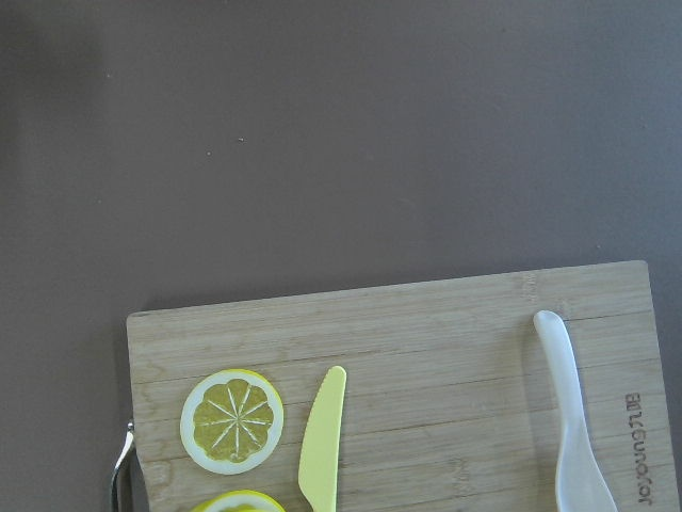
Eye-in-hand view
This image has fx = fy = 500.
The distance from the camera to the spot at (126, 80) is 31 cm.
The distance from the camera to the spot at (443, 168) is 33 cm.
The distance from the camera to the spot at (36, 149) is 30 cm.
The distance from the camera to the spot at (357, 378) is 30 cm.
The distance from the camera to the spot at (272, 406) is 29 cm.
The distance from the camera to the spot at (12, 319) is 29 cm.
